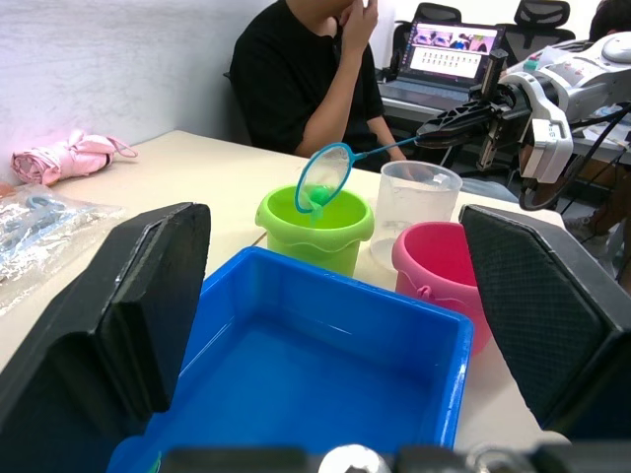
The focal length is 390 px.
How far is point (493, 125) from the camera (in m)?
0.335
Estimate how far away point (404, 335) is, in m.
0.304
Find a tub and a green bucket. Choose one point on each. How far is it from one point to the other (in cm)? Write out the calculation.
Tub: at (325, 366), depth ~ 32.8 cm
Green bucket: at (315, 230), depth ~ 35.2 cm
Difference in the image plane ~ 11.6 cm
Depth difference = 35.2 - 32.8 = 2.4 cm
Distance = sqrt(difference in the image plane**2 + depth difference**2) = sqrt(11.6**2 + 2.4**2) = 11.8 cm
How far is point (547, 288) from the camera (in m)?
0.066
